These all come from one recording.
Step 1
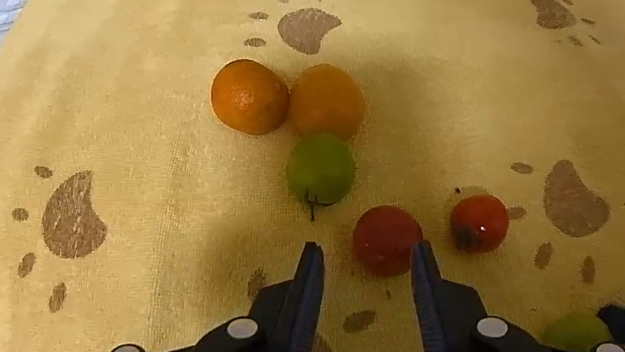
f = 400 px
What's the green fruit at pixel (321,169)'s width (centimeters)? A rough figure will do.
3 centimeters
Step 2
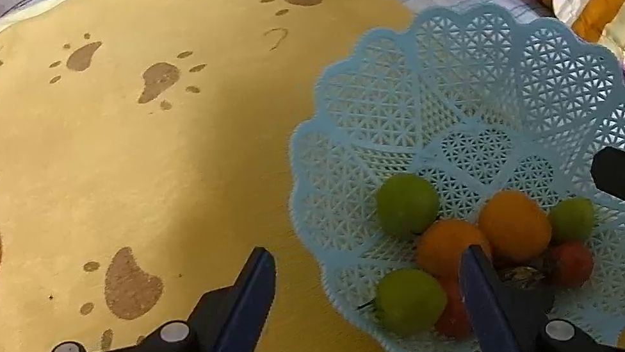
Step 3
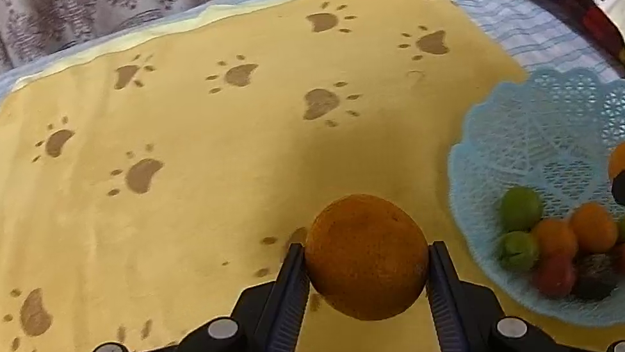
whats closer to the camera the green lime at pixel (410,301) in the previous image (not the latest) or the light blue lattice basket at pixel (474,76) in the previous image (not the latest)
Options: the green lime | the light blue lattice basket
the green lime
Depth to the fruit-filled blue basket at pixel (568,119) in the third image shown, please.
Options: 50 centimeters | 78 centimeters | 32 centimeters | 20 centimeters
32 centimeters
